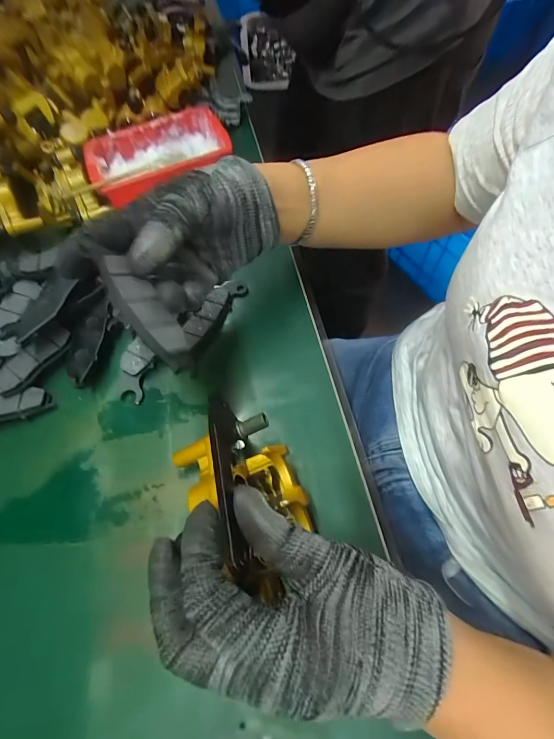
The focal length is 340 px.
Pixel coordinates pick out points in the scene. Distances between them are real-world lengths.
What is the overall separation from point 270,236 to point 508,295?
16.7 cm

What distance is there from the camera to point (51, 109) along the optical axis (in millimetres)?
387

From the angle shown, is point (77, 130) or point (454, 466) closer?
point (454, 466)

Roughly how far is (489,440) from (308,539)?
111 millimetres

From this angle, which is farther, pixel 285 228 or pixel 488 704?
pixel 285 228

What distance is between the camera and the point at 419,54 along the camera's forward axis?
39.2 cm

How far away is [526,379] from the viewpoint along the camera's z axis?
166 mm

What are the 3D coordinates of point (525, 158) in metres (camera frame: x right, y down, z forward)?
(0.135, -0.115, 0.185)

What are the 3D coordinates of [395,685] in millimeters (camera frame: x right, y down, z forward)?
(49, 131, 142)

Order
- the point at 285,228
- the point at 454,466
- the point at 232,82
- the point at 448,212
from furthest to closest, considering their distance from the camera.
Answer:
the point at 232,82
the point at 448,212
the point at 285,228
the point at 454,466

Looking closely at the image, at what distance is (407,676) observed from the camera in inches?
5.63

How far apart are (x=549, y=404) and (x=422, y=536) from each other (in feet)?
0.58

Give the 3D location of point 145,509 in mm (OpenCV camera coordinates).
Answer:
(-96, 102, 248)

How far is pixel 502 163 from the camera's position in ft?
0.82

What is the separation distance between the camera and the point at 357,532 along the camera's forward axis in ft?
0.76

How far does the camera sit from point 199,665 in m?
0.15

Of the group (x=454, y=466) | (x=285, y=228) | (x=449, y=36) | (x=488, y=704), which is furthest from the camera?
(x=449, y=36)

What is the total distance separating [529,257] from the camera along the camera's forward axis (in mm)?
172

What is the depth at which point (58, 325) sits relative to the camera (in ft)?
1.00

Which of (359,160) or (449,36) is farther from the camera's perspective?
(449,36)

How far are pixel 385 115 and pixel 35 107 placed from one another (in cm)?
41.8

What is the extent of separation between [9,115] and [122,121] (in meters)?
0.11
